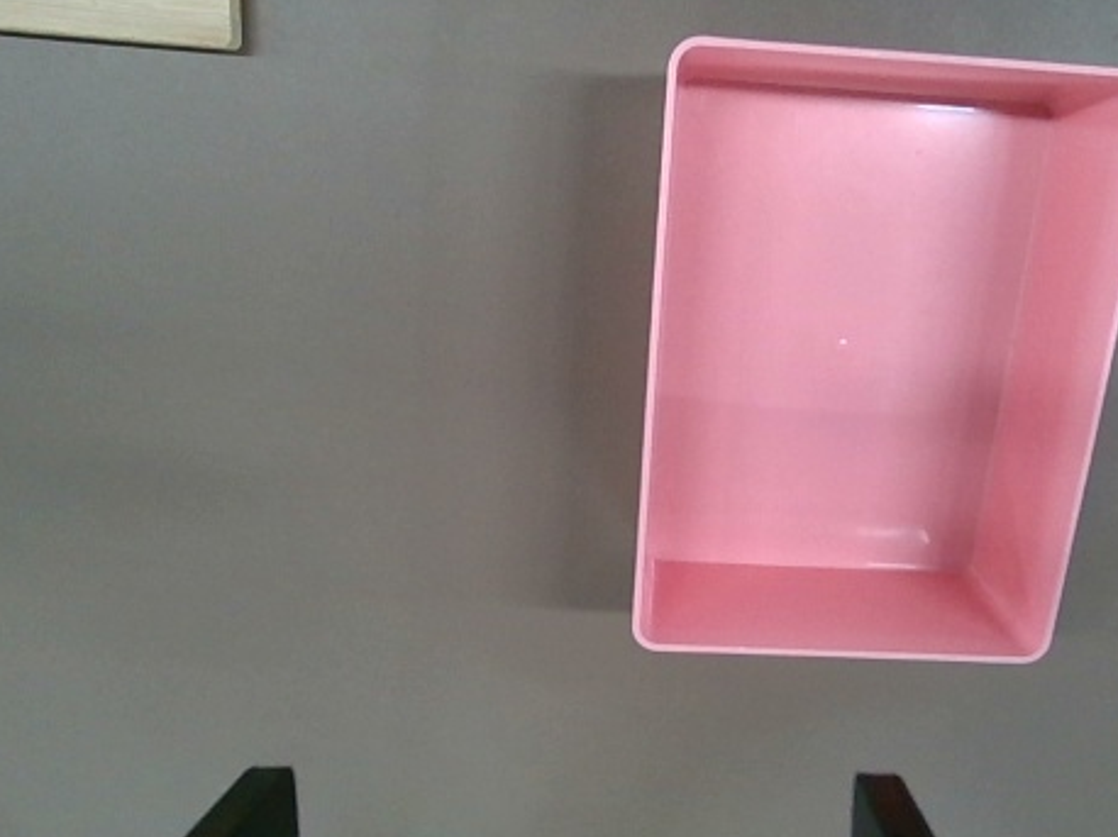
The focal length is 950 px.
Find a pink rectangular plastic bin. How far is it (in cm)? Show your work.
Location: (899, 228)
Opposite edges: (651, 341), (1107, 375)
Size in pixels = sqrt((1107 - 651)^2 + (375 - 341)^2) = 457 px
Real size ≈ 25.3 cm
Depth = focal length * real size / size in pixels = 950 * 25.3 / 457 = 52.6 cm
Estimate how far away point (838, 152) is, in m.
0.546
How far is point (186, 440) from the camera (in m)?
0.588
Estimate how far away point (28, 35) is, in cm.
51.1
